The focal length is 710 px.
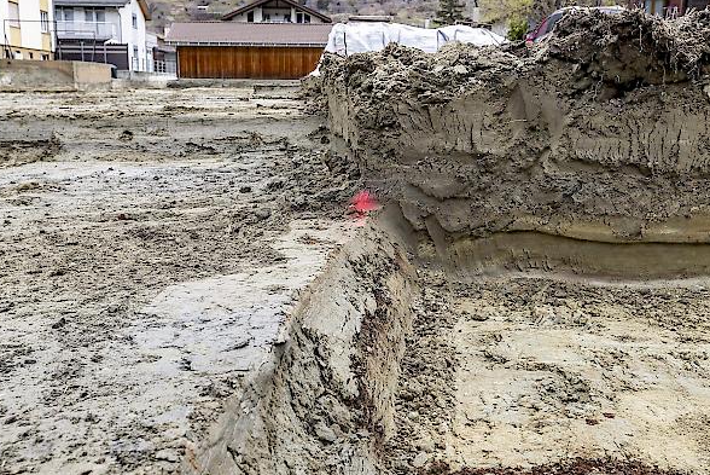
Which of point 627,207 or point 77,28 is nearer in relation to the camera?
point 627,207

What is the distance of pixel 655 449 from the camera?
10.2 ft

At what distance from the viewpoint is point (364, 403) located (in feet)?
9.67

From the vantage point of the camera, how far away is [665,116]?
5034 mm

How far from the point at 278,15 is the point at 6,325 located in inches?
1613

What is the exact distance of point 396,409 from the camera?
10.7 ft

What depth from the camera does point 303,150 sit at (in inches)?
308

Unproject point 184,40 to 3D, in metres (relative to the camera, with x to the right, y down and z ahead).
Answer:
(-6.60, -7.61, 27.48)

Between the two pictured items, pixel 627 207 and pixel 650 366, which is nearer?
pixel 650 366

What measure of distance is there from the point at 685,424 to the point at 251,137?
21.7 feet

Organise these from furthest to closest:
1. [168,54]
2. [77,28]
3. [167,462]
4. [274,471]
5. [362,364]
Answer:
[168,54], [77,28], [362,364], [274,471], [167,462]

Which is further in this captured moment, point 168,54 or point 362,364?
point 168,54

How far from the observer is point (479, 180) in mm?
5140

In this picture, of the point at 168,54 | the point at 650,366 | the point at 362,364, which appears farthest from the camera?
the point at 168,54

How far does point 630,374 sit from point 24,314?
299 cm

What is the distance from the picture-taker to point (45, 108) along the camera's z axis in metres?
10.1

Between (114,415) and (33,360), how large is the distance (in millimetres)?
586

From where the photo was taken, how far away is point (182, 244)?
13.5 feet

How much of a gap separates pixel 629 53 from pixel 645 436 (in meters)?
2.81

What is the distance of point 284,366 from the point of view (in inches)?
101

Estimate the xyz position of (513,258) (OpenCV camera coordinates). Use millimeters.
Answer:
(1173, 152, 5254)

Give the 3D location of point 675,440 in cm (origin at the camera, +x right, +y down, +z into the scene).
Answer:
(143, 91, 317)

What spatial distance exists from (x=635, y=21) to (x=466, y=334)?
2.41 m
